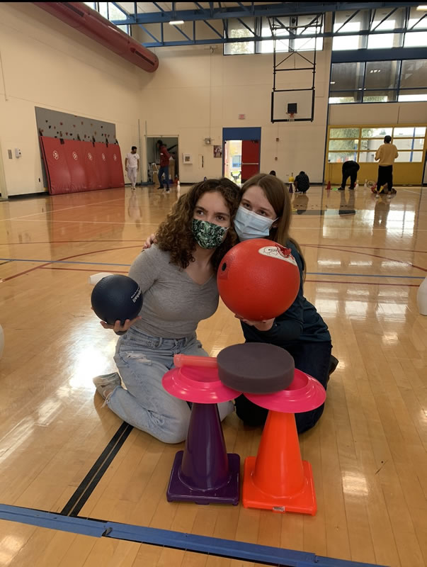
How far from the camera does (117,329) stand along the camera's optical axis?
1869 mm

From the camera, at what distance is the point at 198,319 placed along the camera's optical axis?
219cm

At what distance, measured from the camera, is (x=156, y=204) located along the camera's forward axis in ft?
37.6

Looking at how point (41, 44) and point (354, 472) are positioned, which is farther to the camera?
point (41, 44)

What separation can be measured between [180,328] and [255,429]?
63 cm

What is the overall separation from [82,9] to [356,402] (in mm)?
14929

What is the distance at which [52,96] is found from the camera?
13.6 meters

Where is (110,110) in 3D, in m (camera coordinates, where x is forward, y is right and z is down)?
(17.42, -4.32, -7.28)

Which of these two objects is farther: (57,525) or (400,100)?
(400,100)

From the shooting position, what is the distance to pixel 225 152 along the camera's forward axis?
66.7 ft

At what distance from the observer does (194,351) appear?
2275mm

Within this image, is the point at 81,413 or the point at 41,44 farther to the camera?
the point at 41,44

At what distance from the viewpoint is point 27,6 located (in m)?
11.9

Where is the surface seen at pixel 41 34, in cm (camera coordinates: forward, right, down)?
(1272, -528, -764)

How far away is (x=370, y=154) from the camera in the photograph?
19500mm

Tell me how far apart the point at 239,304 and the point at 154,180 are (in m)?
21.2

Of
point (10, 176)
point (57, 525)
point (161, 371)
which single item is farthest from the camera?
point (10, 176)

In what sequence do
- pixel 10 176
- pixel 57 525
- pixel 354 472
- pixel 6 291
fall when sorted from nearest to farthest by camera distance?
pixel 57 525
pixel 354 472
pixel 6 291
pixel 10 176

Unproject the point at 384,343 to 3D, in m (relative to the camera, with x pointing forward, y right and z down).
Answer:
(2.96, 1.23, 0.43)

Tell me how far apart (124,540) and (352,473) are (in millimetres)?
954

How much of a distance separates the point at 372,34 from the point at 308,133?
15.1ft

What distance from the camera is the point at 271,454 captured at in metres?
1.58

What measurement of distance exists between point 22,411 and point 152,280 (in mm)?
981
